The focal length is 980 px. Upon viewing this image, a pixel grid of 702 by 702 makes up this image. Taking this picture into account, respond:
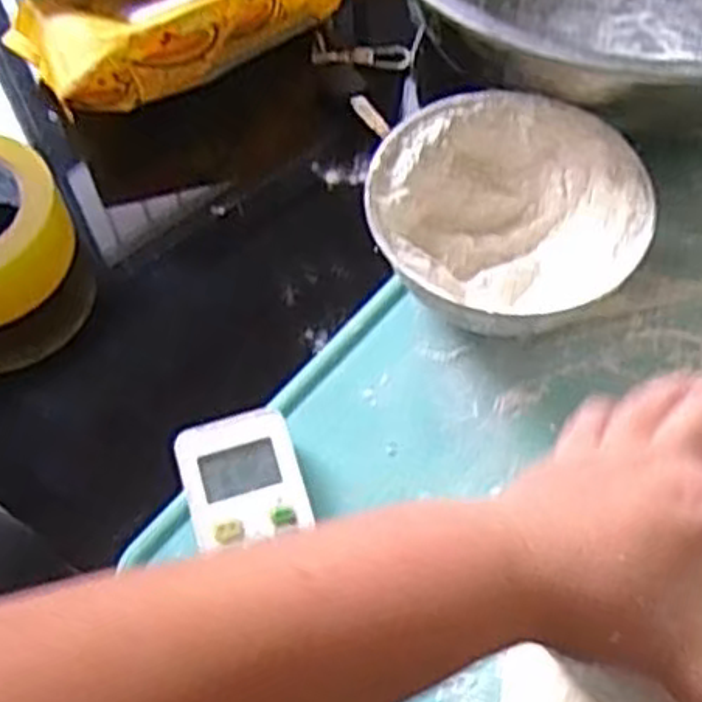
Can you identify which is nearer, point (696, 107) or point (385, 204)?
point (385, 204)

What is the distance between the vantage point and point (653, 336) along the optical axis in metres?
0.522

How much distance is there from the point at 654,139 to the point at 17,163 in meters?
0.373

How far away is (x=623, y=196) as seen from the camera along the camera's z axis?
0.514 meters

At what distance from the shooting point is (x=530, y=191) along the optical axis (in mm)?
552

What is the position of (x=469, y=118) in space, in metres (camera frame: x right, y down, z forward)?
(0.066, -0.127, 0.544)

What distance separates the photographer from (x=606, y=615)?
297mm

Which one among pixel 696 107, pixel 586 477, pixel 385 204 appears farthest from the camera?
pixel 696 107

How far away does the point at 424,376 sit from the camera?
517 mm

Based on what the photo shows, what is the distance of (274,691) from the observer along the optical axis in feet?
0.874

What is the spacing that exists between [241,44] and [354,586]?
0.445 m

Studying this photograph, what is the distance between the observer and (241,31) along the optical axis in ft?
2.046

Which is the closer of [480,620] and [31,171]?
[480,620]

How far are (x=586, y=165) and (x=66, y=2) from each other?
0.334 m

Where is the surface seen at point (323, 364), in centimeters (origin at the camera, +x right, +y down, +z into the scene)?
(-1.4, 0.7, 52.3)

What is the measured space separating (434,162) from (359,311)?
0.090 m

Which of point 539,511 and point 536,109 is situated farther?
point 536,109

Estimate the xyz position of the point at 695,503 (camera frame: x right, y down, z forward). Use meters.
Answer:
(0.115, 0.051, 0.320)

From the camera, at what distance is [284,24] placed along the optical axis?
64.7cm

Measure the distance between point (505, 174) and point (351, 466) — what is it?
18.8cm

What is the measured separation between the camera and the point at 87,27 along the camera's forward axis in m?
0.585

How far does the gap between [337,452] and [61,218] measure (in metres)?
0.204

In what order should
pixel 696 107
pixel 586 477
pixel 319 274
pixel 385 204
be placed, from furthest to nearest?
1. pixel 696 107
2. pixel 319 274
3. pixel 385 204
4. pixel 586 477
